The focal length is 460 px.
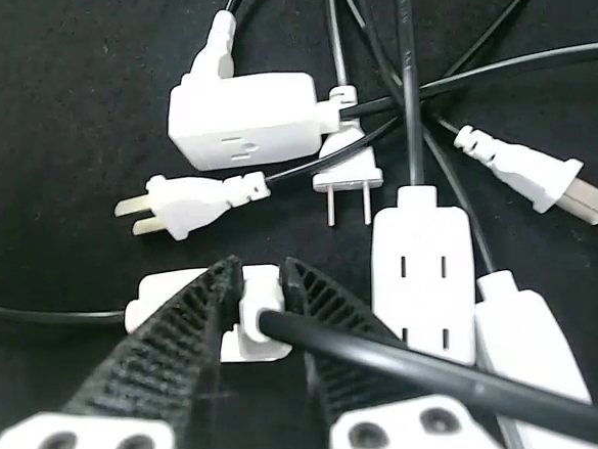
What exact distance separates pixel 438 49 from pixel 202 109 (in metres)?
0.091

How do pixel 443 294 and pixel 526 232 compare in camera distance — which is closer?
pixel 443 294

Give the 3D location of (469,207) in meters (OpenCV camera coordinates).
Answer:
(0.054, -0.005, 0.146)

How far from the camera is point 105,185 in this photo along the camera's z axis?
0.594 ft

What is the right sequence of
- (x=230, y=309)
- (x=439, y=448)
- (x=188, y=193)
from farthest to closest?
1. (x=188, y=193)
2. (x=230, y=309)
3. (x=439, y=448)

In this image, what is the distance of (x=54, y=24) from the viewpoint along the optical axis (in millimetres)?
198

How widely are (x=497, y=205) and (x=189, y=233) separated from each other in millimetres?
110

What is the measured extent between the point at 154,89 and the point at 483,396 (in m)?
0.161

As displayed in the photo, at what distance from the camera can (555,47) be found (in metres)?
0.167

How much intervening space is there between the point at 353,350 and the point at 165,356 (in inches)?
1.47

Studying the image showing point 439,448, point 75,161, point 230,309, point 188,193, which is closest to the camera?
point 439,448

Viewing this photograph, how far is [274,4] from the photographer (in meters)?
0.186

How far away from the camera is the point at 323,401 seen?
8.6 cm

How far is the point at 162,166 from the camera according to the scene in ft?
0.588

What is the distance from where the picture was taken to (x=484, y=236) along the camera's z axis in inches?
5.69

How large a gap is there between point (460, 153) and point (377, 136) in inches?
1.25

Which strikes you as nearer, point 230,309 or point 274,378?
point 230,309

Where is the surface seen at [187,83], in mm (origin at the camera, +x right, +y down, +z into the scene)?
(-38, -48, 158)

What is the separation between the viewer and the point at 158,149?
181 millimetres

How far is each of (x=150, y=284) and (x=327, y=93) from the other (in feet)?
0.309

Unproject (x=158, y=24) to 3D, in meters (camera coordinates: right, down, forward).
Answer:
(-0.058, -0.083, 0.191)

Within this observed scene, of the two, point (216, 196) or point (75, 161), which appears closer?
point (216, 196)

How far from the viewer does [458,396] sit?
83 mm
